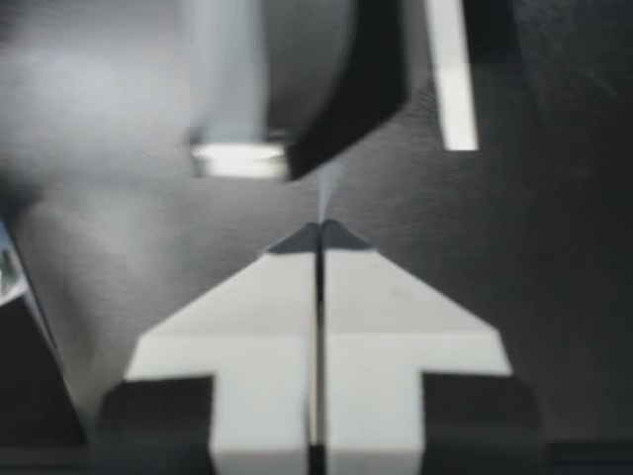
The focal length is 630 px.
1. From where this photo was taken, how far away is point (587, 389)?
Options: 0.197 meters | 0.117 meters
0.197 meters
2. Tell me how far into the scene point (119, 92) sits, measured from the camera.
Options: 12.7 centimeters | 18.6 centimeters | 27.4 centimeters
27.4 centimeters
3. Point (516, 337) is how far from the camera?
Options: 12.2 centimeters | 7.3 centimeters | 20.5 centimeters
20.5 centimeters
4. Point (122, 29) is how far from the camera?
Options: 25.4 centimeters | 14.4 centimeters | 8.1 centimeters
25.4 centimeters
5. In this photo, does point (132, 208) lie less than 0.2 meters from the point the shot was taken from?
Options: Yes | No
No
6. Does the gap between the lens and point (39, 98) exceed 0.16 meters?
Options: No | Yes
Yes
